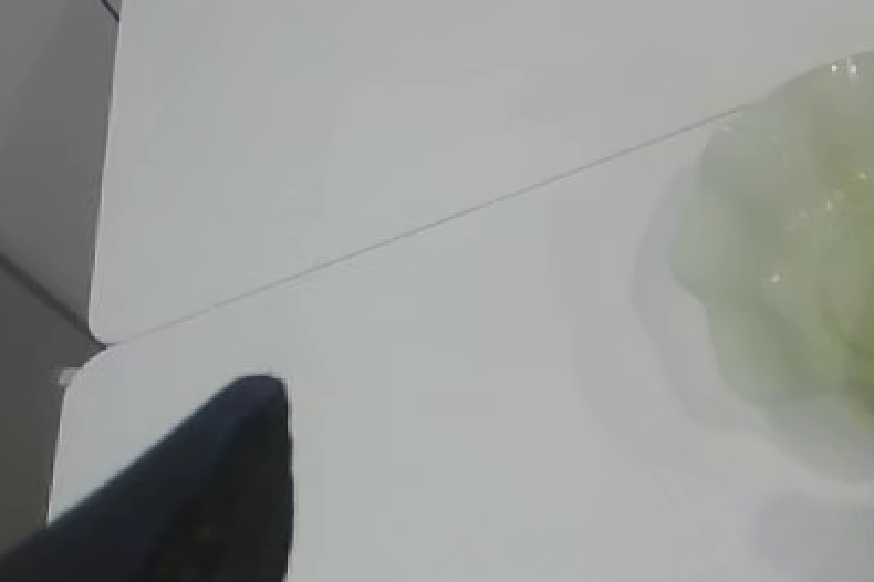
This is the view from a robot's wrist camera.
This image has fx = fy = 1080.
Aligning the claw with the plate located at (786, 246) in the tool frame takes 107 mm to the right and 163 mm down.
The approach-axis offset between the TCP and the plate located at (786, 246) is 400 mm.
